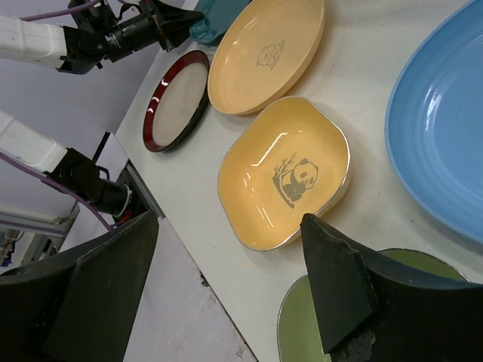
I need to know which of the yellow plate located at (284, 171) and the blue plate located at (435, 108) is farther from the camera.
The yellow plate.

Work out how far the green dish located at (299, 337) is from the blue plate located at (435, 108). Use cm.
Approximately 21.2 centimetres.

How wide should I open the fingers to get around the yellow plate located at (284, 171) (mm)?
Approximately 143 millimetres.

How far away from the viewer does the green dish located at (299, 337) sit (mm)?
Approximately 238 millimetres.

